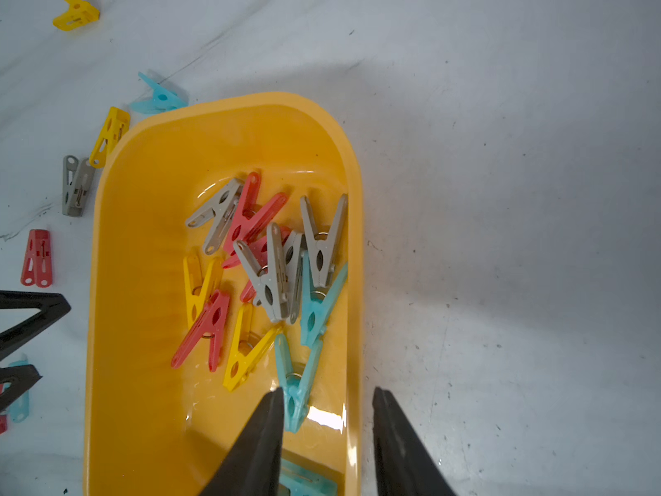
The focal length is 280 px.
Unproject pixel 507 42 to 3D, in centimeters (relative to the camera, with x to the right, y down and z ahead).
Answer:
(10.0, -10.8, 15.7)

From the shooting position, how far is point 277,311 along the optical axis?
16.6 cm

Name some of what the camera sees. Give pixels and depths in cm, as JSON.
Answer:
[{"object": "blue-green clothespin", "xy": [296, 386], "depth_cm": 17.7}]

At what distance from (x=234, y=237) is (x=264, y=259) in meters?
0.030

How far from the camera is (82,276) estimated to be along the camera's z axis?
0.879 ft

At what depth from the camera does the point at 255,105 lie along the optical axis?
13.6cm

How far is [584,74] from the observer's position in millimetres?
145

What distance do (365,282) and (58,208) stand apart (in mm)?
326

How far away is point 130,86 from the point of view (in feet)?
0.847

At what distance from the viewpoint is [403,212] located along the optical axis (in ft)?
0.563

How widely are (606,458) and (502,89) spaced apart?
184 mm

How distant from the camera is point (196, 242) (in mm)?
214

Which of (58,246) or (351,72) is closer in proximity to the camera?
(351,72)

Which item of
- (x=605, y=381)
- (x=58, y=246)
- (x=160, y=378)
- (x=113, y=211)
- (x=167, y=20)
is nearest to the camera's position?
(x=605, y=381)

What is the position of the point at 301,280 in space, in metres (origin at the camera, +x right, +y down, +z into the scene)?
(-0.019, 0.020, 0.182)

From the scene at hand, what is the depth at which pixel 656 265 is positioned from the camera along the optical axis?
132 millimetres

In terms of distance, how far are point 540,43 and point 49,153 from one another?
1.437 ft

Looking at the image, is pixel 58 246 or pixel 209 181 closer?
pixel 209 181
